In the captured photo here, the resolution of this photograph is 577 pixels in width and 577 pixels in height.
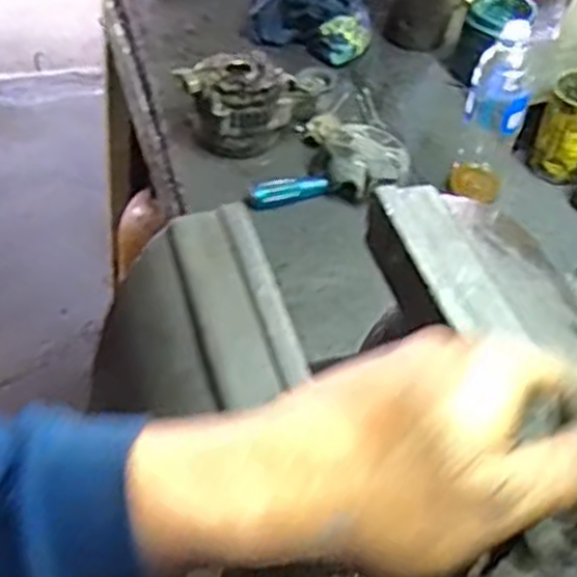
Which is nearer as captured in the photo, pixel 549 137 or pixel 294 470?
pixel 294 470

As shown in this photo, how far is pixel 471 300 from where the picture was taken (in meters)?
0.487

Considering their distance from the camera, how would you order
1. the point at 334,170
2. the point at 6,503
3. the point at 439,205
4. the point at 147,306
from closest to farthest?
the point at 6,503
the point at 147,306
the point at 439,205
the point at 334,170

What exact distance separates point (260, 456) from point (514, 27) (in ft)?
2.324

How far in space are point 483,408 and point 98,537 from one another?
12.9 centimetres

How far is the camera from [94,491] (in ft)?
0.807

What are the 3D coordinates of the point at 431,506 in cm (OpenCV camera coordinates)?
(4.3, 6.6, 24.2)

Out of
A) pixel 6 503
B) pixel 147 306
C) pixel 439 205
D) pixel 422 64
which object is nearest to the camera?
pixel 6 503

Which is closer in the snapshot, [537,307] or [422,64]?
[537,307]

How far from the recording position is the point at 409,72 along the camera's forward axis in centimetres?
117.4

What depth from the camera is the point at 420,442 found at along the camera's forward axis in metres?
0.249

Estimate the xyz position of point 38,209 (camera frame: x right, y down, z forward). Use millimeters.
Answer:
(-668, -213, 2102)

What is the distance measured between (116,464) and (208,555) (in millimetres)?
41

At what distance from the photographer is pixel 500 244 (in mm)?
547

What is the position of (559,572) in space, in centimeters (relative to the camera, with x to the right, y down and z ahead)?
(8.3, 8.7, 24.6)

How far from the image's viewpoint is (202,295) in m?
0.461

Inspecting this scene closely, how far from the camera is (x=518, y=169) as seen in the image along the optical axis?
1.011 metres

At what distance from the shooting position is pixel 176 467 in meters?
0.247

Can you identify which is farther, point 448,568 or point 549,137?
point 549,137

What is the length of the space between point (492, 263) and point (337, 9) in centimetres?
75.0

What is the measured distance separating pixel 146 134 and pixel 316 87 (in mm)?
236

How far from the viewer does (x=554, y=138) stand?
3.213 ft

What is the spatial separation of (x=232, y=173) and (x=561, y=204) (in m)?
0.402
